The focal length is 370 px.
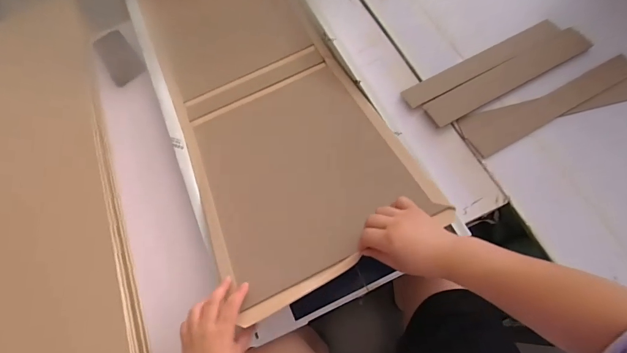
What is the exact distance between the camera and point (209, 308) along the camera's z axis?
50.6 cm

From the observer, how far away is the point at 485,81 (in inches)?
29.54

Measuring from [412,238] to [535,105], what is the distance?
1.452 feet

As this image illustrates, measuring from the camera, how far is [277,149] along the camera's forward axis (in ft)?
2.33

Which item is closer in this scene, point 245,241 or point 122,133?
point 245,241

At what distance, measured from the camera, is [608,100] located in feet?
2.39

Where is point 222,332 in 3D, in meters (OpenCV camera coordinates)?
(-0.122, 0.210, 0.493)

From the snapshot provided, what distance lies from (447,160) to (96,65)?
0.80 meters

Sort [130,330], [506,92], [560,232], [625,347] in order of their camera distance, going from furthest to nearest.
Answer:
1. [506,92]
2. [560,232]
3. [130,330]
4. [625,347]

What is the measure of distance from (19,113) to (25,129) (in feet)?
0.12

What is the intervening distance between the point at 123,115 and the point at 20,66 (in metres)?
0.26

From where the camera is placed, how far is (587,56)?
80.7 centimetres

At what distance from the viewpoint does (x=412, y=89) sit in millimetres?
758

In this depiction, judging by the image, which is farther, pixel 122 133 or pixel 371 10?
pixel 371 10

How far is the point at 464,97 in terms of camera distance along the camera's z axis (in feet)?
2.39

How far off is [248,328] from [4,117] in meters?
0.72

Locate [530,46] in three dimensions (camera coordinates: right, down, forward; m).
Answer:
(0.475, -0.284, 0.802)

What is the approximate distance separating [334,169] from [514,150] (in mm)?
375

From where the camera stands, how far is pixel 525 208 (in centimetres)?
72.3

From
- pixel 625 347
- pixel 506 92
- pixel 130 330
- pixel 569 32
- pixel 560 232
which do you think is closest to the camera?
pixel 625 347

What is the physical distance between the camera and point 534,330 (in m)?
0.42

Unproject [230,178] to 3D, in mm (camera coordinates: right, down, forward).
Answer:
(-162, 4, 717)
